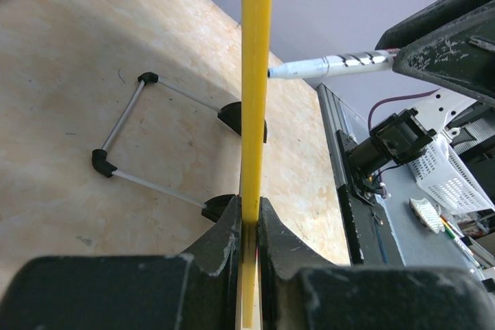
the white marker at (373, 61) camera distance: 0.15 m
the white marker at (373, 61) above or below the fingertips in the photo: above
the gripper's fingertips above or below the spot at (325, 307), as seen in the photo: above
